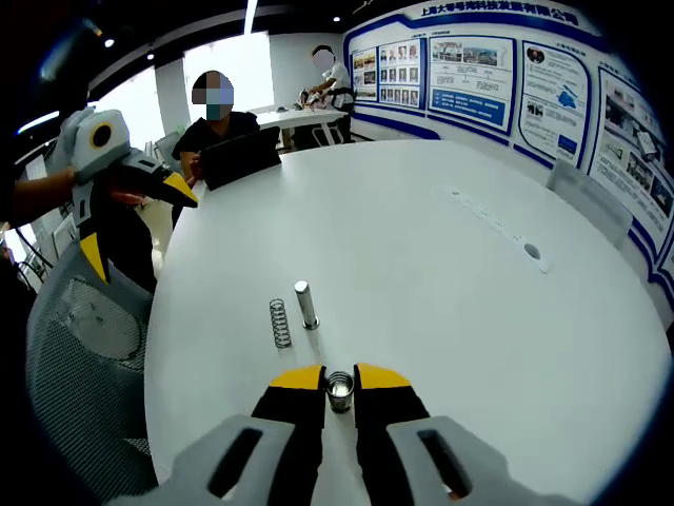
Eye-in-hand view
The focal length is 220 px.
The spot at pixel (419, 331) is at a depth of 204 millimetres.
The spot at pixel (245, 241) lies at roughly 322 millimetres from the camera.
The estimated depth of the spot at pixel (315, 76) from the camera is 3276 millimetres.
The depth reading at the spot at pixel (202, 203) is 449 millimetres.
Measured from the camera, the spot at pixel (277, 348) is 197 millimetres away.
